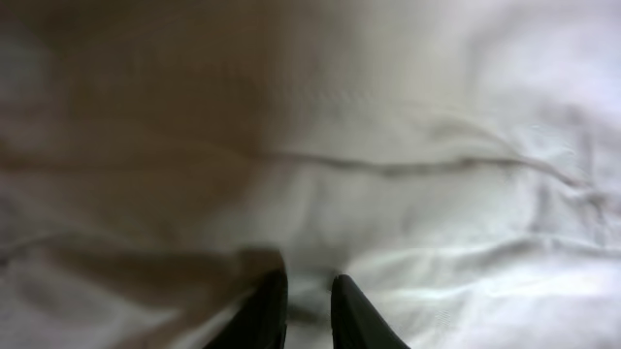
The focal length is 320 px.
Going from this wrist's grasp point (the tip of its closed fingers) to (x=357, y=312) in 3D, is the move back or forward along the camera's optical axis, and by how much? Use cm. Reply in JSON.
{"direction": "back", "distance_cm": 2.8}

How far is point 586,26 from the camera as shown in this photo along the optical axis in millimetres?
84

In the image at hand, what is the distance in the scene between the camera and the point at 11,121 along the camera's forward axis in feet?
0.217

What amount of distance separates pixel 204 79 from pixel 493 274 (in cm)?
10.9

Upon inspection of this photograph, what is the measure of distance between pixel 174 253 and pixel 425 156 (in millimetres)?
72

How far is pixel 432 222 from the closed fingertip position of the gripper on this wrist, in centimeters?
4.2

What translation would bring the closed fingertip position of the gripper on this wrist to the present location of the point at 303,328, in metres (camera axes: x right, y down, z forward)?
(-0.002, 0.016, 0.007)

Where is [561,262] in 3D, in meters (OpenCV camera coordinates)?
(0.087, 0.031, 0.109)

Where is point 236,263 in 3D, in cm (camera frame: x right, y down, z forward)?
(-2.1, 2.4, 8.5)

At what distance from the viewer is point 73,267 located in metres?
0.077

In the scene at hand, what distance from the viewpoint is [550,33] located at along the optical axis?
8.4 centimetres

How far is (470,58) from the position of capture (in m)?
0.083

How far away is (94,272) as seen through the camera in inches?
3.09

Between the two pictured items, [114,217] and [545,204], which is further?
[545,204]

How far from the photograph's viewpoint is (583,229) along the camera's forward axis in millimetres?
106

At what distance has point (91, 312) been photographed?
8.2cm

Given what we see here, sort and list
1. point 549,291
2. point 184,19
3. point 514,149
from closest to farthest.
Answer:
point 184,19
point 514,149
point 549,291

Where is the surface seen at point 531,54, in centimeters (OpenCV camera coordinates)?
(6.0, -3.3, 8.5)

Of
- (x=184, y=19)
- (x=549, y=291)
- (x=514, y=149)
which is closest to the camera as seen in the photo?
(x=184, y=19)

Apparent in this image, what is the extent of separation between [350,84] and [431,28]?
2.4 centimetres

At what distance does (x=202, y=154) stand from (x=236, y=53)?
0.024 meters

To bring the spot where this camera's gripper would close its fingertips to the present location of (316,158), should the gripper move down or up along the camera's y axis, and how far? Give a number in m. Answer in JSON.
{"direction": "up", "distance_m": 0.038}

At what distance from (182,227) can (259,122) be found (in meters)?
0.032

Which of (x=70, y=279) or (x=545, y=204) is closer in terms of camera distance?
(x=70, y=279)

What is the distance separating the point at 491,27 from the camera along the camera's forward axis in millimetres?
80

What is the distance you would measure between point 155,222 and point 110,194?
12mm
